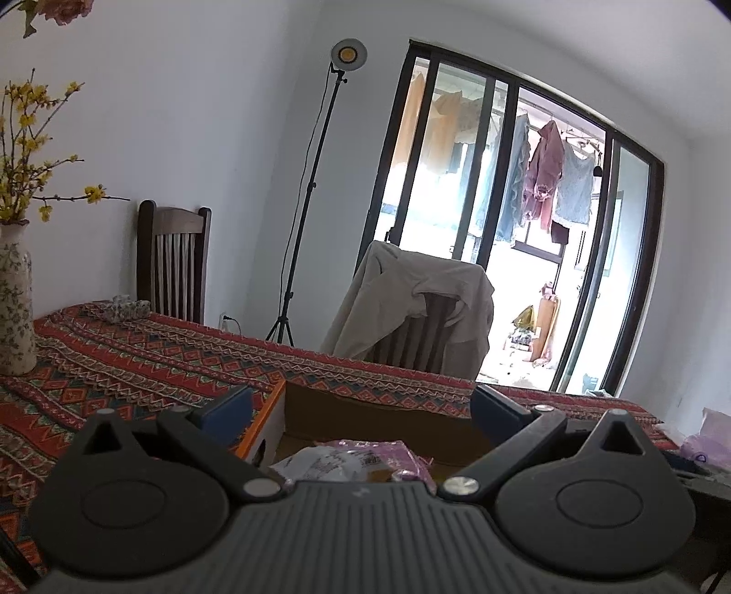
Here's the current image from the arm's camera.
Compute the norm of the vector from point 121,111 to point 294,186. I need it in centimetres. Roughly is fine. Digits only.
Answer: 130
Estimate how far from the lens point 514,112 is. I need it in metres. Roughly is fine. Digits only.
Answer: 1.82
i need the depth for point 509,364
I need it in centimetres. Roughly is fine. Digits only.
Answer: 350
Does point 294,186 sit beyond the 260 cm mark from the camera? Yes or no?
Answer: No.
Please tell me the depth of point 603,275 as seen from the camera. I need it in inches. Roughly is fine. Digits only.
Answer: 86
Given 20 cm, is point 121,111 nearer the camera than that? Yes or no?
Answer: No.
